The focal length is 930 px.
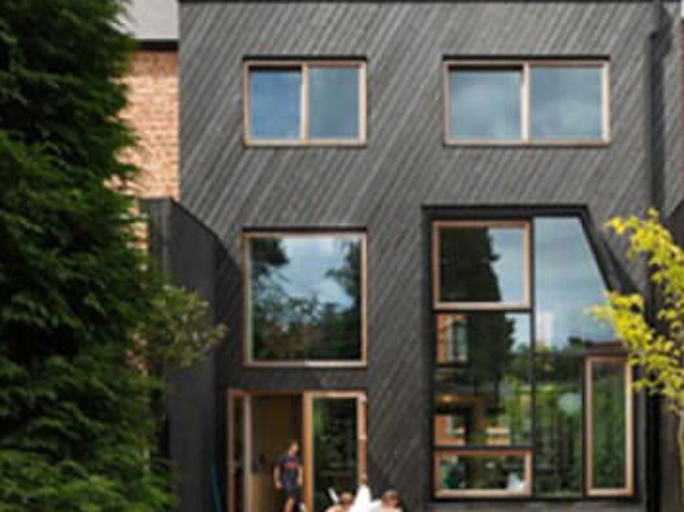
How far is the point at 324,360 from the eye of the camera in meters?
15.9

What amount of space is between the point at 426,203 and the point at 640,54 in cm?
454

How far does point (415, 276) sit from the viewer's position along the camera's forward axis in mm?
15709

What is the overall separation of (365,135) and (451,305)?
330cm

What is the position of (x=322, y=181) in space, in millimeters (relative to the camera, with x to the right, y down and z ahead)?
(-310, -1279, 16076)

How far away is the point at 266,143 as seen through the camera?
1616cm

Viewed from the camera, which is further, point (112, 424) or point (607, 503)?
point (607, 503)

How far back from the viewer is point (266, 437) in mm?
16964

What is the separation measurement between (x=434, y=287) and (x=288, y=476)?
3.94 metres

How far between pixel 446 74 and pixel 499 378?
5.34m

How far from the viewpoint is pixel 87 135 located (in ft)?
12.8

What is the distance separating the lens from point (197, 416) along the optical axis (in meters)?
14.3

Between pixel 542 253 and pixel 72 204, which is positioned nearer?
pixel 72 204

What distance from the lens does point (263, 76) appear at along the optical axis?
16417 mm

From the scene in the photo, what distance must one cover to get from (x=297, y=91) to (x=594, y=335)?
663cm

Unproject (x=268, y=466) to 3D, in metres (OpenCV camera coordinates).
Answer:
(-1.30, 3.82, 16.98)

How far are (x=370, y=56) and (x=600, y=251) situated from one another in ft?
17.0

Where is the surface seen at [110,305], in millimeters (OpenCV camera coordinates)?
(-938, 201, 3900)

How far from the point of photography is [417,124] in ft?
52.5

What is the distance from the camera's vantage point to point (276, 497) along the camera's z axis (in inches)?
667
